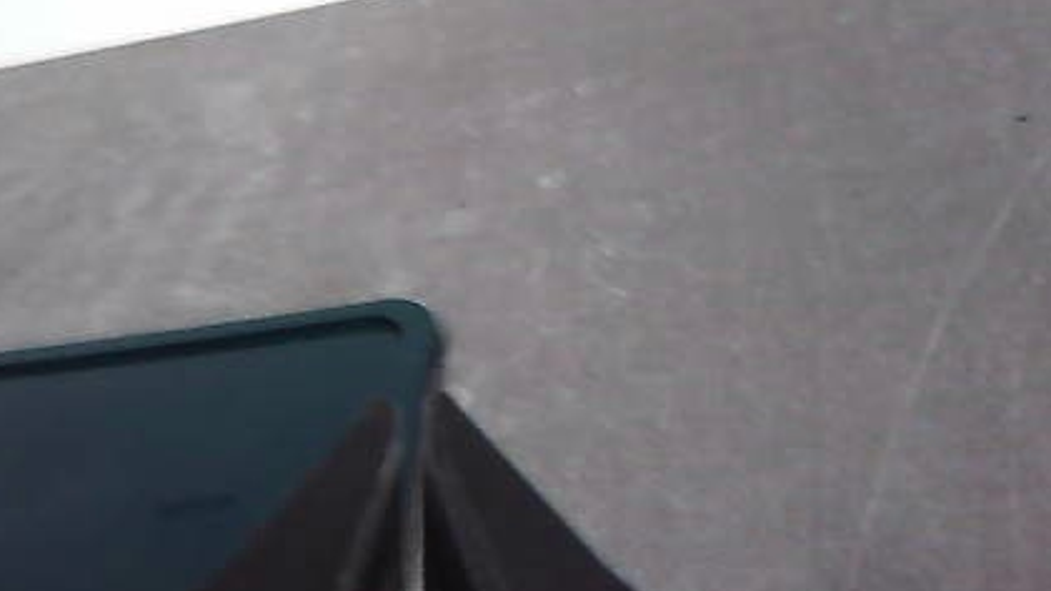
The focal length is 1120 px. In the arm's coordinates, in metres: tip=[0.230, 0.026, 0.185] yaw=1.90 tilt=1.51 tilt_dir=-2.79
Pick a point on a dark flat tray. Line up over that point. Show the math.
Dark flat tray: at (13, 519)
Going straight down, the gripper lands: below the image
Gap right in the image ≈ -0.185 m
Gap up in the image ≈ 0.201 m
Image right, in the arm's axes = (cos(yaw), sin(yaw)) = (cos(1.90), sin(1.90)) = (-0.323, 0.946)
Image up, in the arm's axes = (-sin(yaw), cos(yaw)) = (-0.946, -0.323)
Move = gap right × image right + gap up × image up = -0.185 × (-0.323, 0.946) + 0.201 × (-0.946, -0.323) = (-0.130, -0.240) m
Target = tip + move = (0.230, 0.026) + (-0.130, -0.240) = (0.100, -0.214) m
Length of the move = √((-0.130)² + (-0.240)²) = 0.273 m
Lined up to begin with (within 0.02 m)? 0.273 ≥ 0.02, so no
